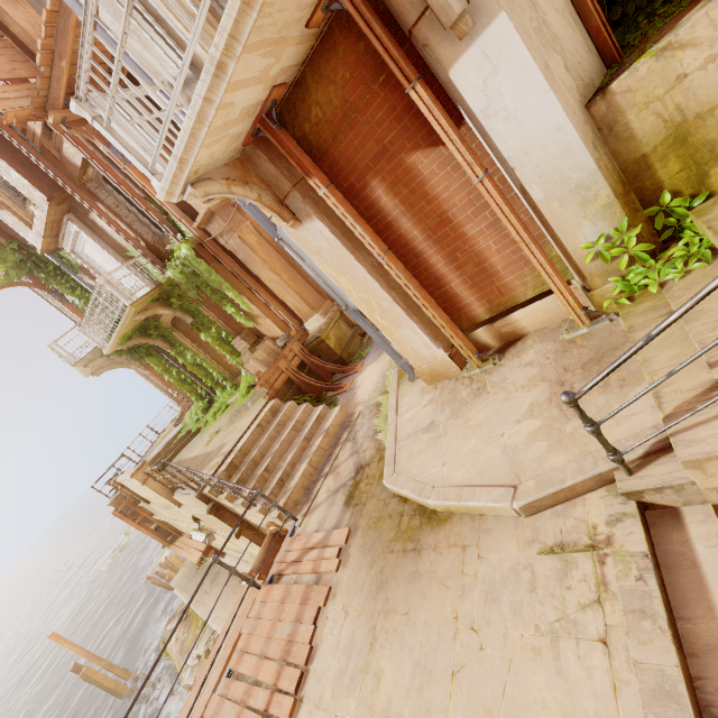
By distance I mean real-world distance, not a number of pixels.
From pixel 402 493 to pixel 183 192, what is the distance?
177 inches

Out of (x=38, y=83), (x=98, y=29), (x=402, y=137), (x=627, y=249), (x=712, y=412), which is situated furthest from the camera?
(x=38, y=83)

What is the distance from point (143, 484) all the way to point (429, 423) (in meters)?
8.20

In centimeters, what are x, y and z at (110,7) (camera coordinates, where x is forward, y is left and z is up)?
(414, 287, 406)

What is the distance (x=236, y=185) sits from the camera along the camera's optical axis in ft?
14.4

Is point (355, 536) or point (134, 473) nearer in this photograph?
point (355, 536)

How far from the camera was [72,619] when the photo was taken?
44281 millimetres

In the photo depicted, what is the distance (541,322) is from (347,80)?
12.6 ft

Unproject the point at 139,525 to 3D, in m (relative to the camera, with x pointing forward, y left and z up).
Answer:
(16.06, 9.81, -7.45)

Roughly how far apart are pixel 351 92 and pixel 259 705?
7.01m

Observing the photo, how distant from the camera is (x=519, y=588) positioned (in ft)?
9.92

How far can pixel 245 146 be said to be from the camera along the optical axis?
4.39m

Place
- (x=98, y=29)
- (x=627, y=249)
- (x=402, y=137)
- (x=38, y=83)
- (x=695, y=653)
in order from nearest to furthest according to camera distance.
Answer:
(x=695, y=653)
(x=627, y=249)
(x=402, y=137)
(x=98, y=29)
(x=38, y=83)

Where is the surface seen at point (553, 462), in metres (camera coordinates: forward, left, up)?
(3.42, -1.85, -0.99)

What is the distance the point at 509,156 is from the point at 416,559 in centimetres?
435

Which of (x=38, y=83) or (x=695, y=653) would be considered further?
(x=38, y=83)

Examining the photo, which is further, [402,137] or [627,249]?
[402,137]

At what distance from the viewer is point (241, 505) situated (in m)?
7.16

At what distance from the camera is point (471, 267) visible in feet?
16.0

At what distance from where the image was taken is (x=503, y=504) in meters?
3.46

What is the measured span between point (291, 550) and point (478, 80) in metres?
6.61

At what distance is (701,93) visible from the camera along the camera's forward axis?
9.85ft

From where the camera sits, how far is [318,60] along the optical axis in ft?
13.0
